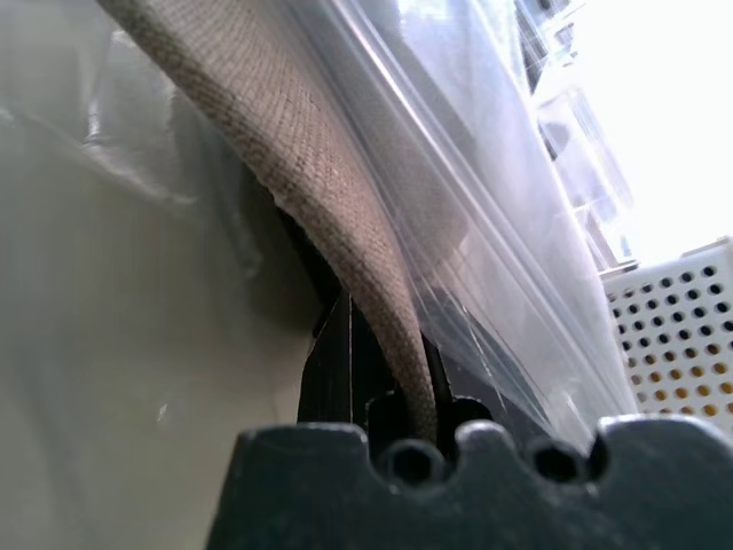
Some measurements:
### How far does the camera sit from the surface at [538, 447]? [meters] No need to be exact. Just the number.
0.06

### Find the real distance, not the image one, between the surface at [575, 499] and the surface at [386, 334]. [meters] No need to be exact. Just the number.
0.03

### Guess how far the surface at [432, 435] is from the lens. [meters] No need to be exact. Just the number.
0.07

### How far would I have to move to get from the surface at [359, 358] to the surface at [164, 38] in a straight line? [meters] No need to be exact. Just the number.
0.05

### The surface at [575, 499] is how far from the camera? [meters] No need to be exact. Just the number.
0.05

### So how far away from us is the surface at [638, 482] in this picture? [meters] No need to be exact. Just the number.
0.05

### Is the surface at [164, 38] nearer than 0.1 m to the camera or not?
yes

